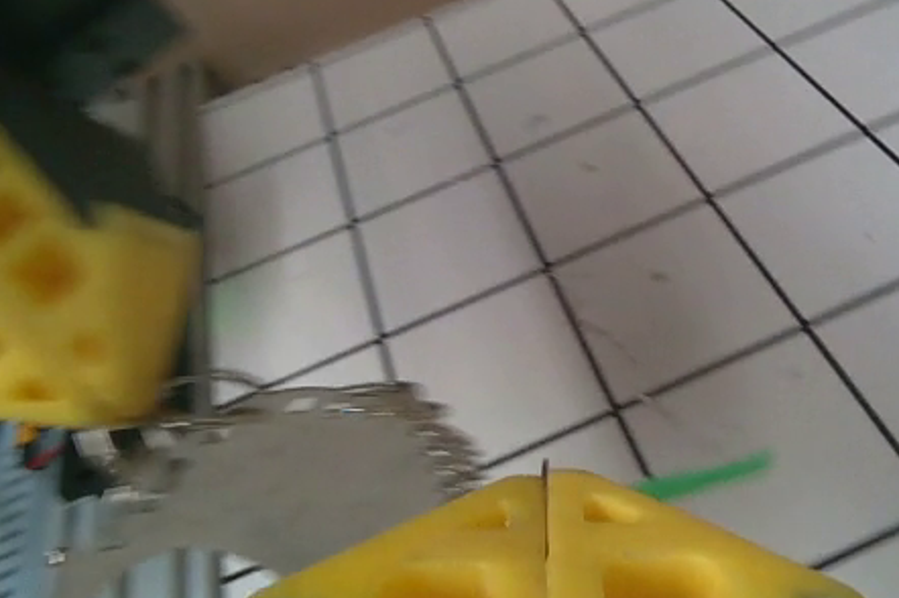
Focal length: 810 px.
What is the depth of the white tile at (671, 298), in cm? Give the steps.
Actual span: about 9.5 cm
Endpoints: (587, 337), (752, 262)
Span in pixels = sqrt((752 - 587)^2 + (337 - 262)^2) = 181 px
Distance from the camera = focal length * actual span / span in pixels = 810 * 9.5 / 181 = 42.5 cm
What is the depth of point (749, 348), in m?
0.39
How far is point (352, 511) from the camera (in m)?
0.17
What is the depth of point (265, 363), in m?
0.45
